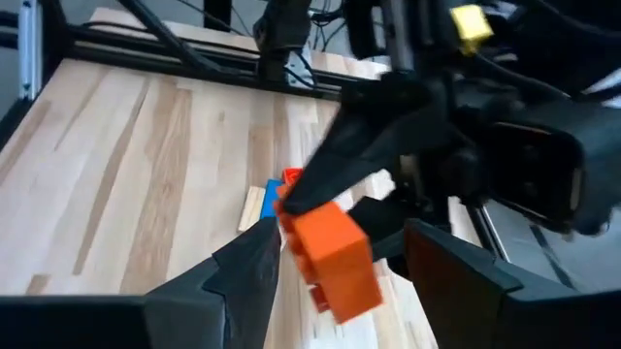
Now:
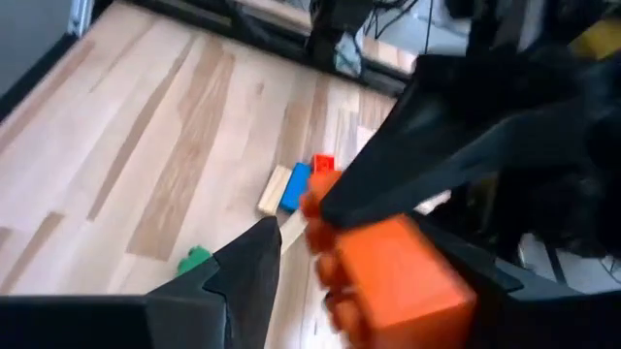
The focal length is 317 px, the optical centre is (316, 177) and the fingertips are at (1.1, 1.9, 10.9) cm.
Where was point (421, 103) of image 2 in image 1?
[345, 122]
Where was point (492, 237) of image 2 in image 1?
[427, 207]
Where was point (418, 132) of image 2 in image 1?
[348, 140]
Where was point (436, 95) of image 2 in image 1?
[356, 114]
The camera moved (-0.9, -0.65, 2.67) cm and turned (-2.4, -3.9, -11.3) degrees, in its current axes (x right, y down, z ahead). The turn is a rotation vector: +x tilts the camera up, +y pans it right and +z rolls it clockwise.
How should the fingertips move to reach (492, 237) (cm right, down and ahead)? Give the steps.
In image 1: (427, 207)
Lens distortion: small
Without the rotation = (427, 207) rotated by (2.4, 3.9, 11.3) degrees = (444, 218)
Parallax in x = 444 - 492 = -48 px
Pixels from centre = 444 - 316 = 128 px
Depth = (focal length × move right - pixels from centre × move ahead) / parallax = (317 × (-0.9) - 128 × 2.67) / (-48) = (-285.3 - 341.76) / (-48) = -627.06 / (-48) = 13.1 cm
Right of the camera = (x - centre x) × depth / focal length = (492 - 316) × 13.1 / 317 = 7.3 cm
Down from the camera = (y - centre y) × depth / focal length = (237 - 177) × 13.1 / 317 = 2.5 cm
From the fingertips = (right, down, depth) - fingertips = (7.3, 2.5, 13.1) - (1.1, 1.9, 10.9) = (6.2, 0.6, 2.2) cm
Between the fingers? no
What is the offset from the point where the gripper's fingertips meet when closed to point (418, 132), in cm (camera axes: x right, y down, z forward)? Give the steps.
In image 1: (348, 140)
Lens distortion: small
Without the rotation = (348, 140) rotated by (2.4, 3.9, 11.3) degrees = (378, 135)
Parallax in x = 378 - 418 = -40 px
Pixels from centre = 378 - 316 = 62 px
Depth = (focal length × move right - pixels from centre × move ahead) / parallax = (317 × (-0.9) - 62 × 2.67) / (-40) = (-285.3 - 165.54) / (-40) = -450.84 / (-40) = 11.3 cm
Right of the camera = (x - centre x) × depth / focal length = (418 - 316) × 11.3 / 317 = 3.6 cm
Down from the camera = (y - centre y) × depth / focal length = (132 - 177) × 11.3 / 317 = -1.6 cm
From the fingertips = (right, down, depth) - fingertips = (3.6, -1.6, 11.3) - (1.1, 1.9, 10.9) = (2.5, -3.5, 0.4) cm
Between the fingers? no
